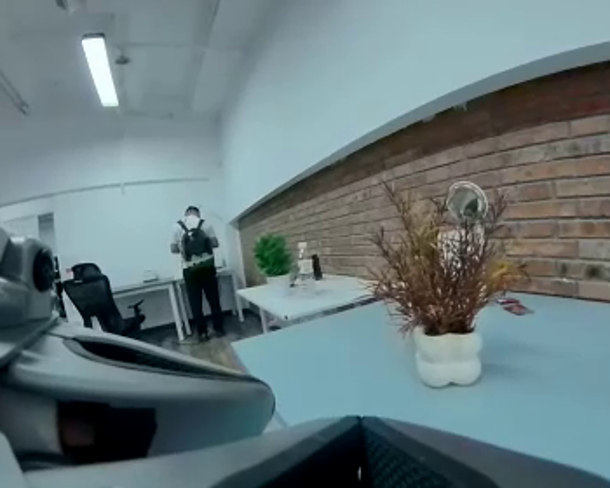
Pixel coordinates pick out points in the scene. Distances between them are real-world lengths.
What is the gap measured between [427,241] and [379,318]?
1.326 ft

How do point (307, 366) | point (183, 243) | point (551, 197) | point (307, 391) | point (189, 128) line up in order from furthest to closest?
point (189, 128) > point (183, 243) > point (551, 197) > point (307, 366) > point (307, 391)

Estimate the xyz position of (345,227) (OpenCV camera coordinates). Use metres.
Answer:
(0.228, -0.097, 1.480)

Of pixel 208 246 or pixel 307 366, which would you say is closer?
pixel 307 366

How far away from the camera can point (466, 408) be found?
0.231 meters

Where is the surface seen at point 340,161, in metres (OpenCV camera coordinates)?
(0.192, -0.473, 1.483)

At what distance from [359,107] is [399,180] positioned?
36.9cm

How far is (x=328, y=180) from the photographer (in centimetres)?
161.0

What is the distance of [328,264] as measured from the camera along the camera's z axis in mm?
1686

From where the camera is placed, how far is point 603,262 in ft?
1.364

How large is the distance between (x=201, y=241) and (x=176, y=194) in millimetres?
1242

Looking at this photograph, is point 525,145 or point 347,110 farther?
point 347,110

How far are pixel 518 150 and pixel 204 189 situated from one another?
154.51 inches

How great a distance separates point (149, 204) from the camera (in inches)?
142.95

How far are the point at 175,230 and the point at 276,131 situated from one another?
183.2cm

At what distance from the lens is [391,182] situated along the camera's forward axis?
1142 millimetres

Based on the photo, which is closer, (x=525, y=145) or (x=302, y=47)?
(x=525, y=145)

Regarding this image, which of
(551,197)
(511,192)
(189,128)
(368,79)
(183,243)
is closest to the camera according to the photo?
(551,197)

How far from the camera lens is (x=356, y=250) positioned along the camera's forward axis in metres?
1.411

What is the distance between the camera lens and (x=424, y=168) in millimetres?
973

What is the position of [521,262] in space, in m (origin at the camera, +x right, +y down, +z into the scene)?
(0.659, 0.034, 0.637)

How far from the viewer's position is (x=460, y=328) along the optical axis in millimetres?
285

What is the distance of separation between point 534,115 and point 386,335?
777 mm
